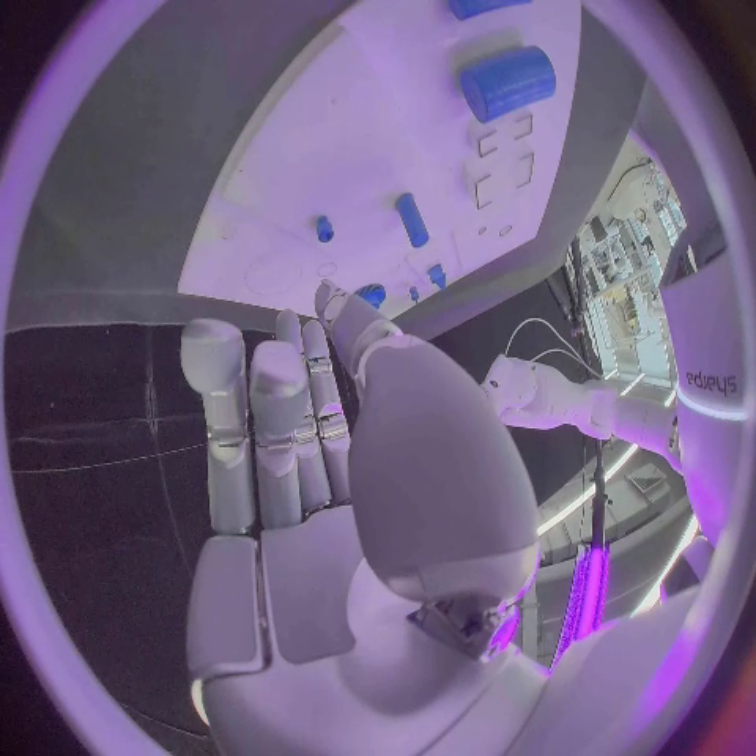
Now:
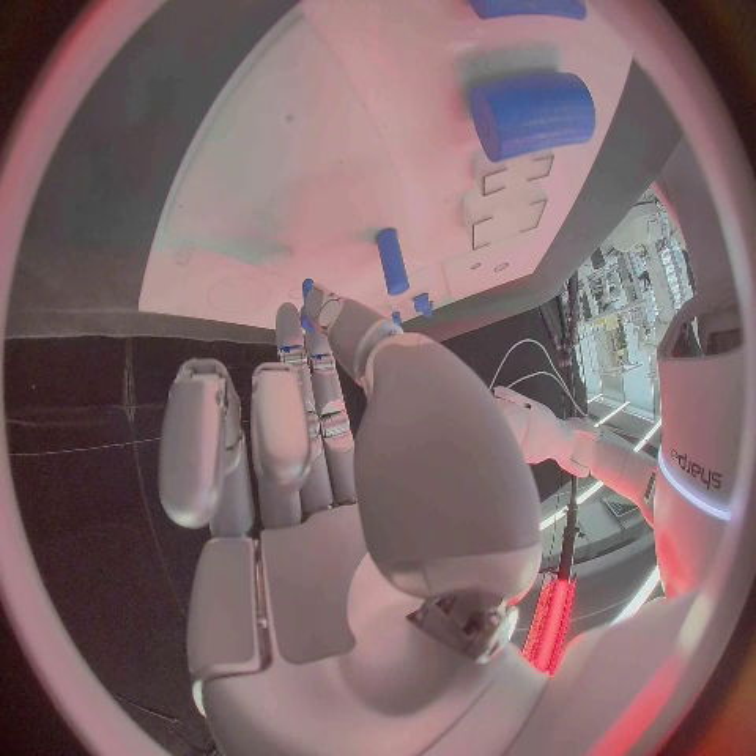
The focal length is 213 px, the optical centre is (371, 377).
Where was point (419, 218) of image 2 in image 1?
[430, 185]
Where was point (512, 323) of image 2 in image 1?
[522, 299]
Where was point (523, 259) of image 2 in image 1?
[524, 220]
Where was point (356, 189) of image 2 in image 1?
[380, 161]
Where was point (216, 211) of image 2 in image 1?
[266, 180]
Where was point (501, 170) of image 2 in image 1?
[492, 133]
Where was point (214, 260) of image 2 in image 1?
[257, 231]
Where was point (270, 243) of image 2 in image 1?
[307, 213]
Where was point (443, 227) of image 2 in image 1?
[450, 193]
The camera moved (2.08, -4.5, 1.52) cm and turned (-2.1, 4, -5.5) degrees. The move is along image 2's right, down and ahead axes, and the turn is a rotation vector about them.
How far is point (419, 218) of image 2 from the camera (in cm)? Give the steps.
Match in image 1: (430, 185)
Lens distortion: too large to triangulate
Depth ≈ 15.1 cm
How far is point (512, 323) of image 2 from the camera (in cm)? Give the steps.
Match in image 1: (522, 299)
Lens distortion: too large to triangulate
Depth ≈ 66.6 cm
